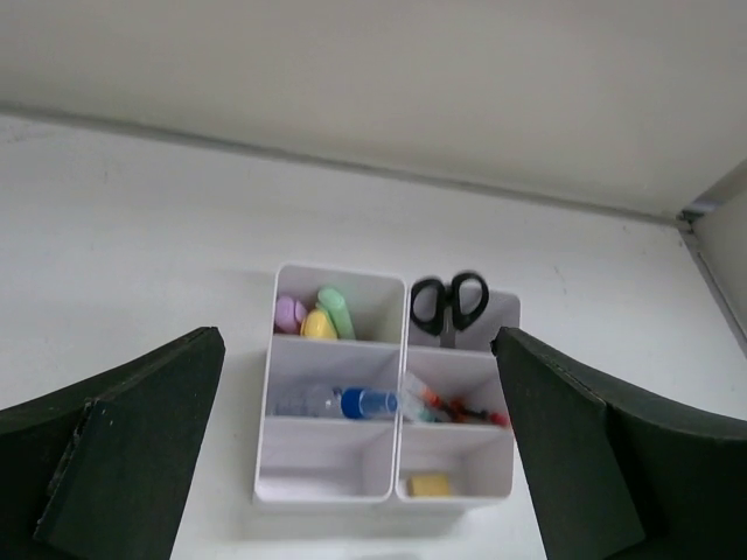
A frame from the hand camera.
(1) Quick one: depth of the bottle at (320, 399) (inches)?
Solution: 13.4 in
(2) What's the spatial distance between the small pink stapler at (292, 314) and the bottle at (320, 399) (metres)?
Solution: 0.068 m
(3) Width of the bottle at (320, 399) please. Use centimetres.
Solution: 2.4 cm
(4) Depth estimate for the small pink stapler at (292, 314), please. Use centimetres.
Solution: 33.1 cm
